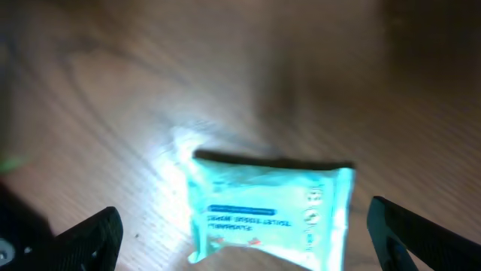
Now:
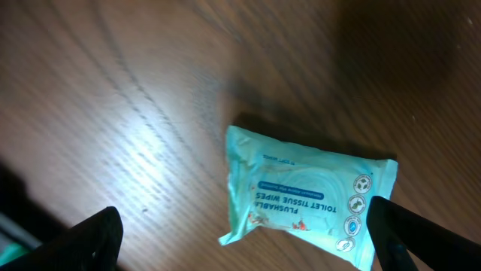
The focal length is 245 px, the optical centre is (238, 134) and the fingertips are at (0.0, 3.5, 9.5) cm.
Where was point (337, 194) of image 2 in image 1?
[289, 209]
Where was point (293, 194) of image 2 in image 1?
[244, 213]
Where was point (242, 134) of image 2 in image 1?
[196, 163]
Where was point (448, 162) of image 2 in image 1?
[412, 161]
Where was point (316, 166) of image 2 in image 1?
[263, 184]
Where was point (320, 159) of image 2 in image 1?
[267, 177]
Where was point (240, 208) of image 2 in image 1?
[199, 231]
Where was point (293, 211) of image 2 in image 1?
[246, 229]
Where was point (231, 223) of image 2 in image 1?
[195, 243]
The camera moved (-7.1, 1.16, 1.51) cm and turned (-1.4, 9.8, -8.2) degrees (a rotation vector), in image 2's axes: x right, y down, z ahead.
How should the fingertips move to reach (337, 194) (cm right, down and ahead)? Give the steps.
Match in image 1: (289, 209)
Lens distortion: small
Corrected for the turn = (289, 209) rotated by (1.4, -9.8, 8.2) degrees = (236, 205)
Disparity in x = 236 - 337 = -101 px
Pixels from centre = 236 - 238 = -2 px
Depth = (focal length · move right - pixels from centre · move ahead) / disparity = (245 · (-7.1) - (-2) · 1.51) / (-101) = (-1739.5 - (-3.02)) / (-101) = -1736.48 / (-101) = 17.2 cm
Right of the camera = (x - centre x) · depth / focal length = (337 - 238) · 17.2 / 245 = 7.0 cm
Down from the camera = (y - centre y) · depth / focal length = (194 - 134) · 17.2 / 245 = 4.2 cm
From the fingertips = (right, down, depth) - fingertips = (7.0, 4.2, 17.2) - (0.0, 3.5, 9.5) = (7.0, 0.7, 7.7) cm
Between the fingers? no
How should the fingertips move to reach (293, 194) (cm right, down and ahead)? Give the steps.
Match in image 1: (244, 213)
Lens distortion: small
Corrected for the turn = (244, 213) rotated by (1.4, -9.8, 8.2) degrees = (191, 205)
Disparity in x = 191 - 293 = -102 px
Pixels from centre = 191 - 238 = -47 px
Depth = (focal length · move right - pixels from centre · move ahead) / disparity = (245 · (-7.1) - (-47) · 1.51) / (-102) = (-1739.5 - (-70.97)) / (-102) = -1668.53 / (-102) = 16.4 cm
Right of the camera = (x - centre x) · depth / focal length = (293 - 238) · 16.4 / 245 = 3.7 cm
Down from the camera = (y - centre y) · depth / focal length = (194 - 134) · 16.4 / 245 = 4.0 cm
From the fingertips = (right, down, depth) - fingertips = (3.7, 4.0, 16.4) - (0.0, 3.5, 9.5) = (3.7, 0.5, 6.9) cm
Between the fingers? no
